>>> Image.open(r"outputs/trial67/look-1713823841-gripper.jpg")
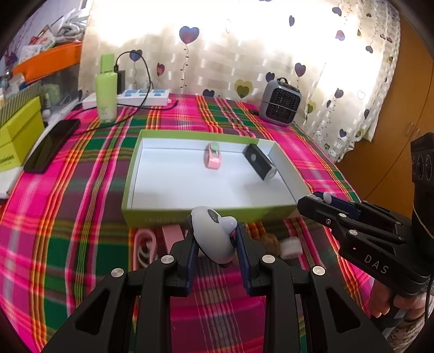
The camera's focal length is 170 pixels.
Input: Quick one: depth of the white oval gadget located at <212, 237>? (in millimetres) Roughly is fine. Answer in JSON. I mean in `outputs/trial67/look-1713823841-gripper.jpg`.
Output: {"estimate_mm": 98}
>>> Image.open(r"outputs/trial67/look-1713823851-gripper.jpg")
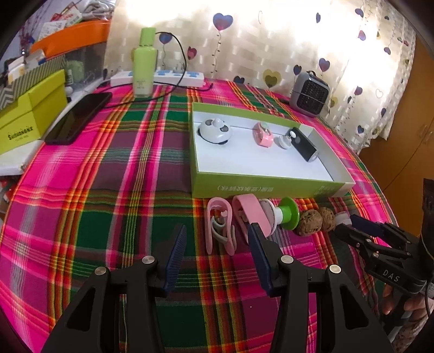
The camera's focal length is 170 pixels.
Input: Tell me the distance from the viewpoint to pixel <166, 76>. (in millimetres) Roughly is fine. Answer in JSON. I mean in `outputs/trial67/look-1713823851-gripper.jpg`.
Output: {"estimate_mm": 336}
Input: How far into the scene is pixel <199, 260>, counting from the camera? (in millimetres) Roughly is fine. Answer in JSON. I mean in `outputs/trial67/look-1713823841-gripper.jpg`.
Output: {"estimate_mm": 156}
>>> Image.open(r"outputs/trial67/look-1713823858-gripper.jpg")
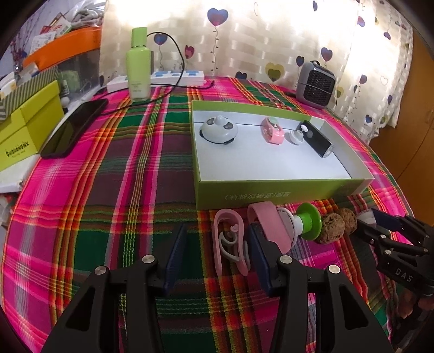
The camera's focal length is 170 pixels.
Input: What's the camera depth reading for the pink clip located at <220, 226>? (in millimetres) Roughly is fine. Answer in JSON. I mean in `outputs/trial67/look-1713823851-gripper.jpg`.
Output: {"estimate_mm": 133}
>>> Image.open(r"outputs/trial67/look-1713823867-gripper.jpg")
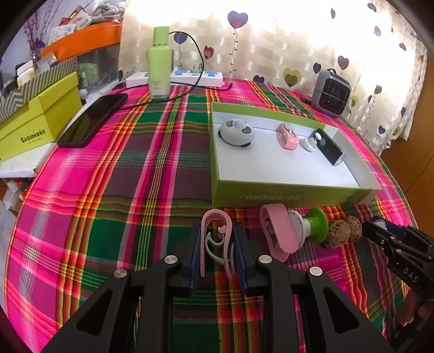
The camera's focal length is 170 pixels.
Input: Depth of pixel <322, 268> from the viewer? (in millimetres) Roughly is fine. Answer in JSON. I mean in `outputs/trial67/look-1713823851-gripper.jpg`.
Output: {"estimate_mm": 135}
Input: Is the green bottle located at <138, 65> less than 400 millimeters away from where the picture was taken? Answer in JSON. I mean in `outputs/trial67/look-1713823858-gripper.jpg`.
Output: {"estimate": true}
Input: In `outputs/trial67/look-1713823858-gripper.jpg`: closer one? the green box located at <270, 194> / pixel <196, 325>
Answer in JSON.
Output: {"estimate": "pixel <196, 325>"}
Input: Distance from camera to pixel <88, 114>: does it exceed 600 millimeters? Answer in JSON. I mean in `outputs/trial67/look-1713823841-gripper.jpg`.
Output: {"estimate": false}
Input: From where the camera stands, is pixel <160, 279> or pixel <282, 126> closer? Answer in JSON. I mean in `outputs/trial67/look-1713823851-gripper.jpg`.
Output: {"estimate": "pixel <160, 279>"}
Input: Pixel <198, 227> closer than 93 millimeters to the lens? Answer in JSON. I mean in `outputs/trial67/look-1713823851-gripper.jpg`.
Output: {"estimate": false}
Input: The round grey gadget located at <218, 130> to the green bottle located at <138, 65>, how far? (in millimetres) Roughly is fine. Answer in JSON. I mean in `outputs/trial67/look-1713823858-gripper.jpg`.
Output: {"estimate_mm": 204}
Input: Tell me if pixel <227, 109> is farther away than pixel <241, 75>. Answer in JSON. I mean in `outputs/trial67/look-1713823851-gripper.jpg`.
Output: {"estimate": false}
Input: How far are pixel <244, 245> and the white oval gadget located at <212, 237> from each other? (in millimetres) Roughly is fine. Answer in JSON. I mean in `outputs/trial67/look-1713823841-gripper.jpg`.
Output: {"estimate_mm": 20}
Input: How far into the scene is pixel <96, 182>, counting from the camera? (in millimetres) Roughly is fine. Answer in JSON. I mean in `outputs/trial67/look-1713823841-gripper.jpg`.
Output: {"estimate_mm": 183}
